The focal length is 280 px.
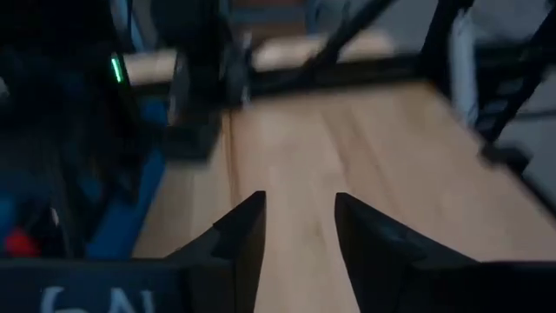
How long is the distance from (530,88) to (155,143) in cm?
64.5

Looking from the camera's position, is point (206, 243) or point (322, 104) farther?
point (322, 104)

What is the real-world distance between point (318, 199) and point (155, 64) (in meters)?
0.423

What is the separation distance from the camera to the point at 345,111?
433 millimetres

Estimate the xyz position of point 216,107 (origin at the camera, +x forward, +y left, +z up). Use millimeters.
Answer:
(436, 98, 81)

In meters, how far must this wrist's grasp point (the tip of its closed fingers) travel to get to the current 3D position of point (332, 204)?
0.219

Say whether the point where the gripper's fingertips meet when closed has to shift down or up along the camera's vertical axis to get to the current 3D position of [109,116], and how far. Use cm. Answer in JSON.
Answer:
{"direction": "up", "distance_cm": 4.9}

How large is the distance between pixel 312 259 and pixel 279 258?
33 mm

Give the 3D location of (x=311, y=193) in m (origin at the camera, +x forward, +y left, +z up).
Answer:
(0.331, -0.037, -0.040)

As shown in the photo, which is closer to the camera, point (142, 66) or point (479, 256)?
point (479, 256)

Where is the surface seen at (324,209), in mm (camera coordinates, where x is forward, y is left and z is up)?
(316, -50, -56)

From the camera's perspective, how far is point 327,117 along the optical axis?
424 mm

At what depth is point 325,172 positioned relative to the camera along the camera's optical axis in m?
0.351

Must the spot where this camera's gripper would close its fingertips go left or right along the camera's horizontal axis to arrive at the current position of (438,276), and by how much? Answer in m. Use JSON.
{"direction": "right", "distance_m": 0.019}

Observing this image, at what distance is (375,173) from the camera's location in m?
0.349

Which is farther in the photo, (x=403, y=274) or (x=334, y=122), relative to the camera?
(x=334, y=122)

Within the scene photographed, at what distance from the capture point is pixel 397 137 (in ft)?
1.282

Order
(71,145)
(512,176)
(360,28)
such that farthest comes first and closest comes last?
(360,28) > (512,176) > (71,145)

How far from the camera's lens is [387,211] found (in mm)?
312

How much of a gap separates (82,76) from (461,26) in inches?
18.75

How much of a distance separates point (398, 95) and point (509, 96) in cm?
24.6

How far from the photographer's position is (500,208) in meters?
0.311

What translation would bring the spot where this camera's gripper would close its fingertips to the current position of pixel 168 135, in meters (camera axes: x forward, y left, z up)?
(0.110, 0.098, 0.038)

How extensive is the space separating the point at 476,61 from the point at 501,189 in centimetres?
27.4

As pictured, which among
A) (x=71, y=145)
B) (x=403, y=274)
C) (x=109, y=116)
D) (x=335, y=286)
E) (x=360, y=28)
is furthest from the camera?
(x=360, y=28)

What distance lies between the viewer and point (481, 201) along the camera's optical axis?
31.8 centimetres

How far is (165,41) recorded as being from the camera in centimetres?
35.0
